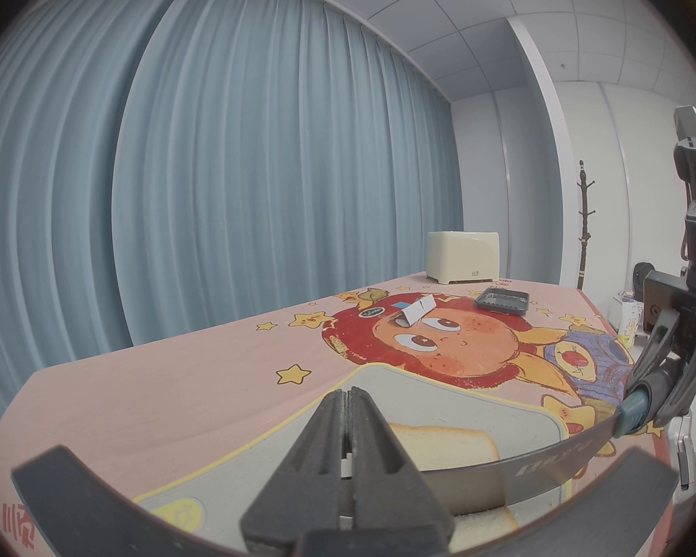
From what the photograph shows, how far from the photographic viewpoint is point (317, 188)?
3.440 ft

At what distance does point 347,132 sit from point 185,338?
1.33 m

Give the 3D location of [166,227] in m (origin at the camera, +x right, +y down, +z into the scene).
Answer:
(-0.641, -0.188, 0.577)

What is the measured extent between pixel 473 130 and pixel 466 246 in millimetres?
2776

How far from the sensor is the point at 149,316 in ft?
1.81

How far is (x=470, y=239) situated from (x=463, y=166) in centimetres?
255.6

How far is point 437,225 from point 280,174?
1.63 meters

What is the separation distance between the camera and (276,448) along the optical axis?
11.0 centimetres

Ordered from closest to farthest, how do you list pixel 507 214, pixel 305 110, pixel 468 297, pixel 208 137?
pixel 468 297, pixel 208 137, pixel 305 110, pixel 507 214

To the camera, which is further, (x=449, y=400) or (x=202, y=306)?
(x=202, y=306)

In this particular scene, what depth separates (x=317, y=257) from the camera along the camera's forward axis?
3.655ft

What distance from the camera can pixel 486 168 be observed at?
2.20 meters

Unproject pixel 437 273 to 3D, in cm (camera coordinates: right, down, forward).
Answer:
(27.7, -1.6, 61.8)

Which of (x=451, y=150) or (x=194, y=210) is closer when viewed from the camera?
(x=194, y=210)

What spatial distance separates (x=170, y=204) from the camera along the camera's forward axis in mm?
577

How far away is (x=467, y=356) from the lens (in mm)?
216

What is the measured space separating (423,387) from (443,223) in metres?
2.24

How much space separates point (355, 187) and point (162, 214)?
3.286 ft

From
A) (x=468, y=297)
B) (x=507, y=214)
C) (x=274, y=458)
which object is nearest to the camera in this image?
(x=274, y=458)

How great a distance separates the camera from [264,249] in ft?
2.89

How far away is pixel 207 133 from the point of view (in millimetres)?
653

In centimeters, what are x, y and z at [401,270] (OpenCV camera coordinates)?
(41.6, -6.3, 160.0)

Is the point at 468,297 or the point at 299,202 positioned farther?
the point at 299,202
